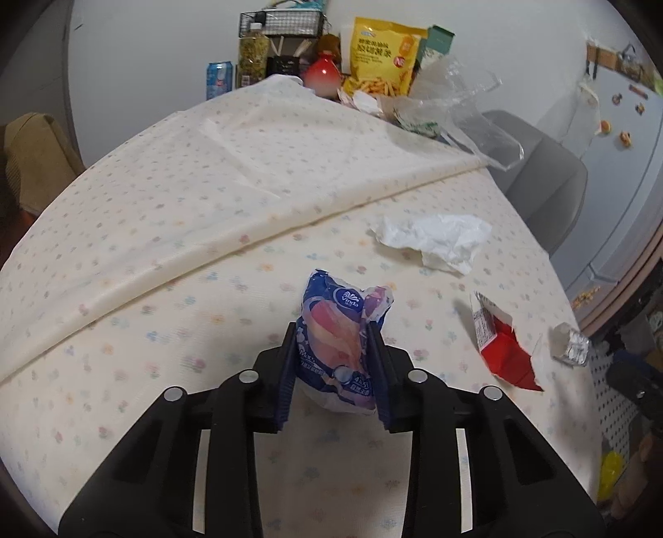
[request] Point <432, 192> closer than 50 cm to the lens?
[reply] Yep
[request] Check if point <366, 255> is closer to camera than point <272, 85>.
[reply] Yep
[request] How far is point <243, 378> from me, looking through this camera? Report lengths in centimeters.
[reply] 7.5 cm
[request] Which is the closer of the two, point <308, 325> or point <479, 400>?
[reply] Point <479, 400>
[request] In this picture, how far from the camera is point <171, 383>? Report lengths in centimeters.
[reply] 10.7 cm
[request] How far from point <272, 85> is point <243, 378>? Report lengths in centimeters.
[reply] 44.2 cm
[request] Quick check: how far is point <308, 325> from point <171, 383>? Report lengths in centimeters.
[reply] 8.5 cm
